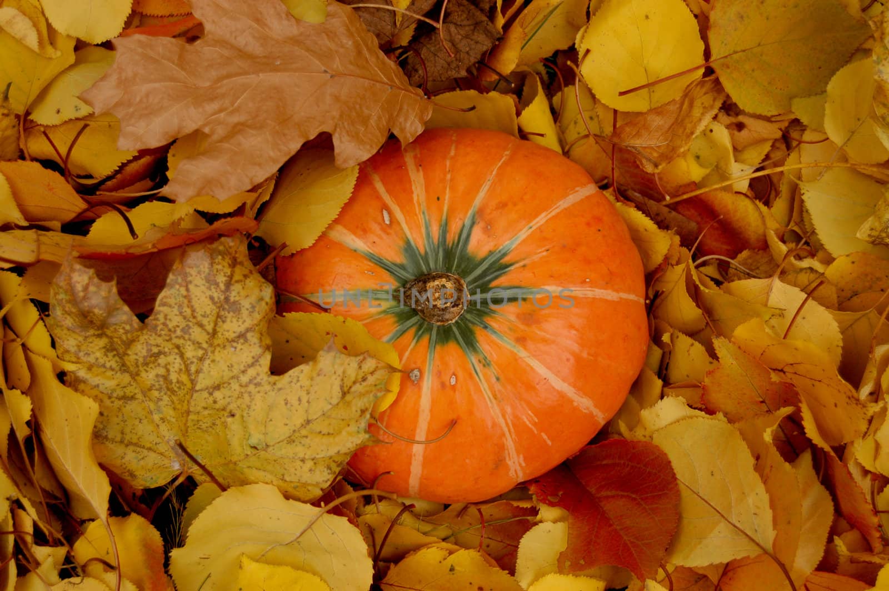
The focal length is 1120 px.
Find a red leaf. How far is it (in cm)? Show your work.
Location: (614, 505)
Edges: (573, 457), (660, 560)
Size in pixels = √((660 − 573)² + (560 − 457)²) = 135 px
True size ≈ 6.6 cm
Distance from the camera = focal length × true size ÷ size in pixels = 1120 × 6.6 ÷ 135 = 54.8 cm
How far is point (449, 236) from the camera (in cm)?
53.5
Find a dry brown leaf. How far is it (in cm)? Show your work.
Location: (670, 124)
Edges: (632, 152), (722, 88)
Size in pixels = √((722 − 632)² + (152 − 88)²) = 110 px
True size ≈ 5.8 cm
Distance from the camera = focal length × true size ÷ size in pixels = 1120 × 5.8 ÷ 110 = 59.1 cm
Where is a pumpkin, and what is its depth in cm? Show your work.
Location: (482, 307)
Edges: (444, 129), (519, 481)
Size in pixels = √((519 − 444)² + (481 − 129)²) = 360 px
True size ≈ 17.2 cm
Distance from the camera = focal length × true size ÷ size in pixels = 1120 × 17.2 ÷ 360 = 53.5 cm
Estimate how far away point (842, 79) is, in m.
0.563
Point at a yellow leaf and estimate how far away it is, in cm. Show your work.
Location: (209, 379)
Edges: (51, 312), (364, 442)
Size in pixels = √((364 − 51)² + (442 − 312)²) = 339 px
True size ≈ 15.2 cm
Distance from the camera = focal length × true size ÷ size in pixels = 1120 × 15.2 ÷ 339 = 50.2 cm
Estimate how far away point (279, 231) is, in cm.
53.9
